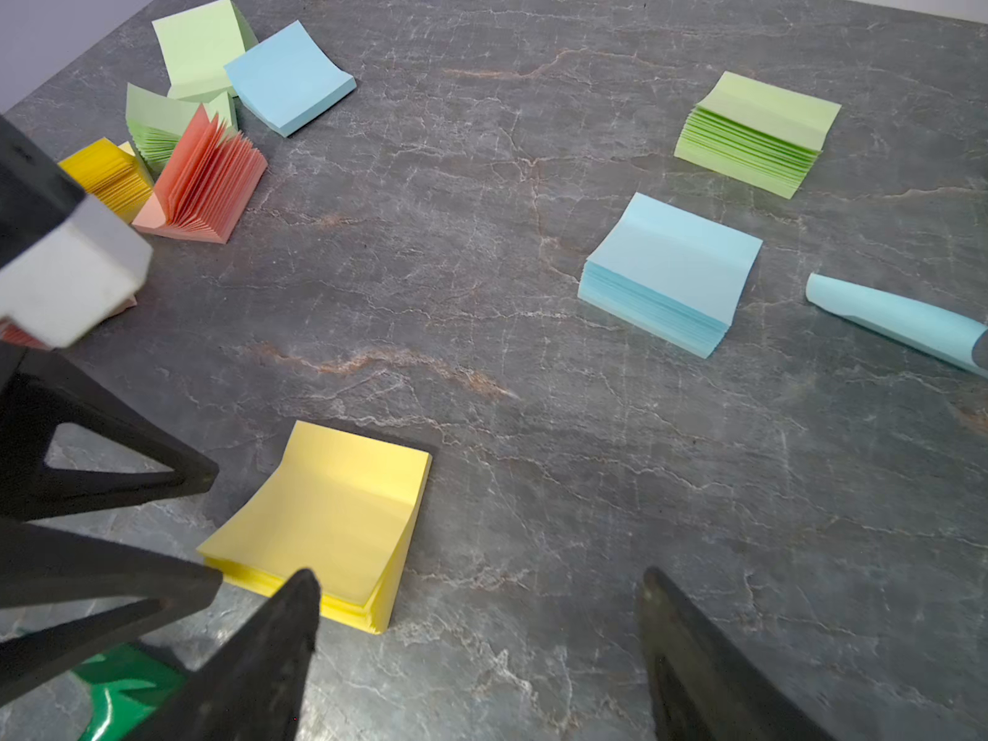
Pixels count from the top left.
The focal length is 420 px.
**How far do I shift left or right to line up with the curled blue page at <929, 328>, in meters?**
right: 0.229 meters

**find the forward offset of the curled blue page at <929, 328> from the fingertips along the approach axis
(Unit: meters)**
about 0.133 meters

